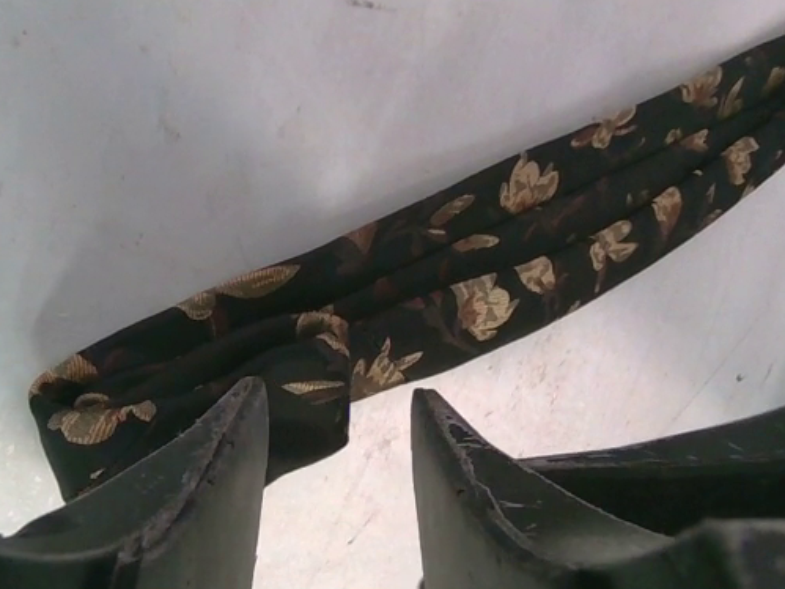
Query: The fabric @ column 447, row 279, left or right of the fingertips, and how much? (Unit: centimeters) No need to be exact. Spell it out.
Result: right: four centimetres
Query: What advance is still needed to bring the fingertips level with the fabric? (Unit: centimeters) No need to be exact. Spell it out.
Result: seven centimetres
